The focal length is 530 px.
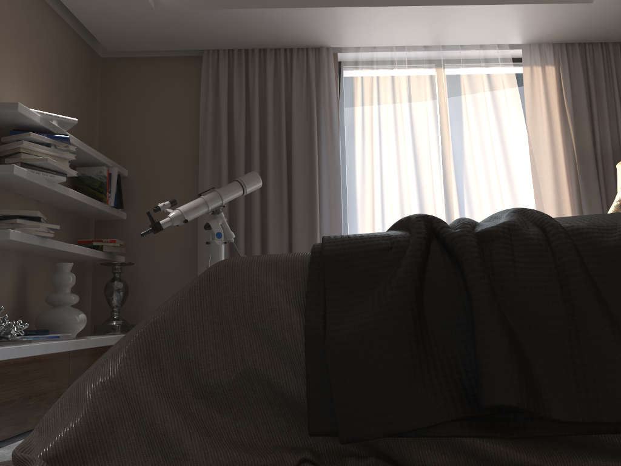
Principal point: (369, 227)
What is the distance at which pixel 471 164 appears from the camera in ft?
13.2

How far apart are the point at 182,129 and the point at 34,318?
66.1 inches

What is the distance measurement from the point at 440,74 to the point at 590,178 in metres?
1.37

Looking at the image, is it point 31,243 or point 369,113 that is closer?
point 31,243

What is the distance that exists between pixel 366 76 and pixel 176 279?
2.08 meters

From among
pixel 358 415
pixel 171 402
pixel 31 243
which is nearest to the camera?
pixel 358 415

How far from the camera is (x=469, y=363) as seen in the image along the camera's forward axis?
0.60 metres

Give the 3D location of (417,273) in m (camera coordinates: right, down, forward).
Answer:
(0.06, 0.05, 0.63)

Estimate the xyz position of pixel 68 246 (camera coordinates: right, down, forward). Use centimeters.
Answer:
(-177, 11, 314)

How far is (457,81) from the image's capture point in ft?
13.5

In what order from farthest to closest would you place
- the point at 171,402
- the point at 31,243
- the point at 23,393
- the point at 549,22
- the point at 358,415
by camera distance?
the point at 549,22
the point at 31,243
the point at 23,393
the point at 171,402
the point at 358,415

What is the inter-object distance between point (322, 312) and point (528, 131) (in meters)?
3.76

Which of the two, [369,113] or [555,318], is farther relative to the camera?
[369,113]

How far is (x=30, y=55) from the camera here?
10.5ft

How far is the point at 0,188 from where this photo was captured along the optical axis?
2894 mm

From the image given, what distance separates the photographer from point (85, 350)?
112 inches

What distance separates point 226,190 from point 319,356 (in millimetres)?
2825

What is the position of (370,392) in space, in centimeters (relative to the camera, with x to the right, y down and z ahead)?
(0, 18, 57)

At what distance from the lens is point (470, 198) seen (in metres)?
4.00

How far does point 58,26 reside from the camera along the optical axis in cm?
353

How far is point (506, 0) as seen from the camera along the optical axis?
363cm

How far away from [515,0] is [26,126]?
3116mm

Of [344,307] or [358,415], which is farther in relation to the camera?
[344,307]
